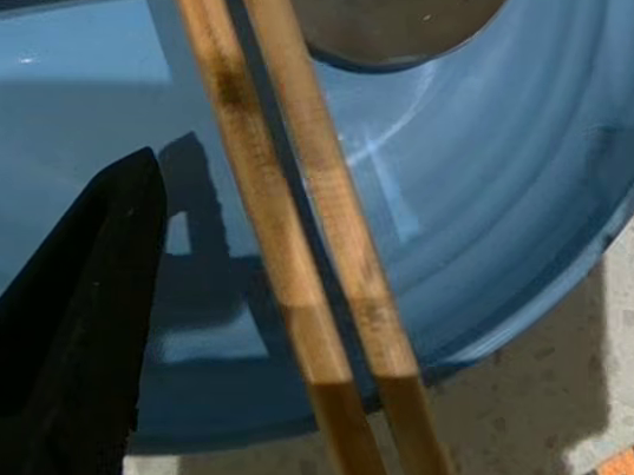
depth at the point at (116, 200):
0.11 meters
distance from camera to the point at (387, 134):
0.15 meters
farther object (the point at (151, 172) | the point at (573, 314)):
the point at (573, 314)
